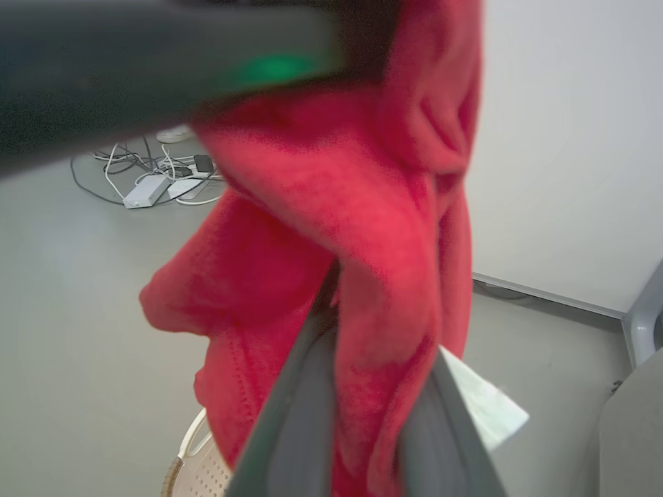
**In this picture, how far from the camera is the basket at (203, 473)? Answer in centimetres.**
About 44.2 centimetres.

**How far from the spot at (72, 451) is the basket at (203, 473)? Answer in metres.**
About 0.319 metres.

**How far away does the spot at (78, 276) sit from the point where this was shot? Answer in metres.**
About 0.960 metres.

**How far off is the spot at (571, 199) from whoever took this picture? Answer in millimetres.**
About 547 millimetres.

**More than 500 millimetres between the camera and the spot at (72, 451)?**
Yes.

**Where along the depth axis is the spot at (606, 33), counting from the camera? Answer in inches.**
About 15.9 inches.

